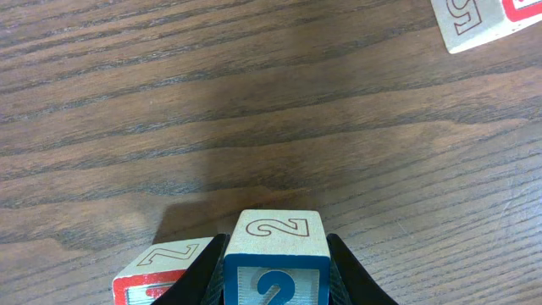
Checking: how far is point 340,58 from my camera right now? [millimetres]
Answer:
Approx. 117mm
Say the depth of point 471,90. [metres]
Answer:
Approx. 0.119m
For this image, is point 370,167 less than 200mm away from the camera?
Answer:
Yes
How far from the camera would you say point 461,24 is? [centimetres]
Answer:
Approx. 10.7cm
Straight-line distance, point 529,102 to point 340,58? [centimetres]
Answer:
Approx. 8.6cm
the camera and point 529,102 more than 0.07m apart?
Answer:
Yes
